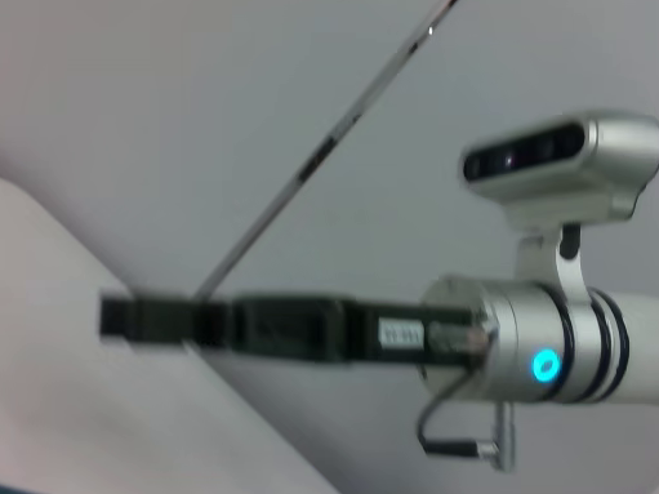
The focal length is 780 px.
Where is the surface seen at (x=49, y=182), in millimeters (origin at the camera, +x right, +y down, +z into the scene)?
(-239, -55, 669)

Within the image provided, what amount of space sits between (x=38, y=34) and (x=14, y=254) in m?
0.216

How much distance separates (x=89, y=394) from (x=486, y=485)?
1.076 ft

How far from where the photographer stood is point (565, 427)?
617mm

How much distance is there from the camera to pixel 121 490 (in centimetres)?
42.0

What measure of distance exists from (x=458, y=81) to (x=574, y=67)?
84mm

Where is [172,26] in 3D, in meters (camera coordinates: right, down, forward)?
(-0.127, -0.179, 0.640)

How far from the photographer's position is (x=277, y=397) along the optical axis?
0.649 m

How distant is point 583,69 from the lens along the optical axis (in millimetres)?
591

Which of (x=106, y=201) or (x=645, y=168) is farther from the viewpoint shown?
(x=106, y=201)

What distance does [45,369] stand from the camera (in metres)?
0.461

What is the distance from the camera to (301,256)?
63.6 centimetres

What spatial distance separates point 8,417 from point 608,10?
48.5 cm

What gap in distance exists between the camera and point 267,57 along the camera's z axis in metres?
0.628

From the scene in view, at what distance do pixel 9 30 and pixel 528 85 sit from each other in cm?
42.7

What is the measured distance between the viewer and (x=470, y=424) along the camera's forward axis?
0.626 meters

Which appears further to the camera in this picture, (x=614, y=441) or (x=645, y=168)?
(x=614, y=441)

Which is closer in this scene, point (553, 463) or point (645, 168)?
point (645, 168)

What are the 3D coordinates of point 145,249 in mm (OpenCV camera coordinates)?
(-155, 2, 658)

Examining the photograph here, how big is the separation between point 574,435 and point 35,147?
0.500 metres

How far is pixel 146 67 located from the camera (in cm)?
64.6
